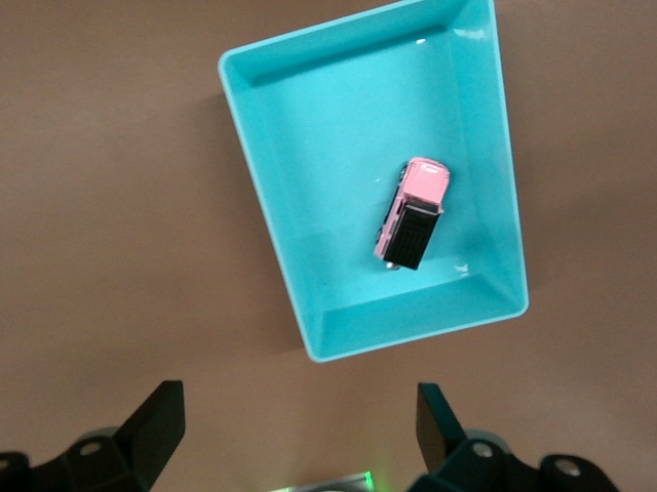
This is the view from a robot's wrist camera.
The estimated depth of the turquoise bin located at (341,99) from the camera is 44 cm.
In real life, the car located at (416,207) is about 13 cm long.
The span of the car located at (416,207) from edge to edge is 5 cm.
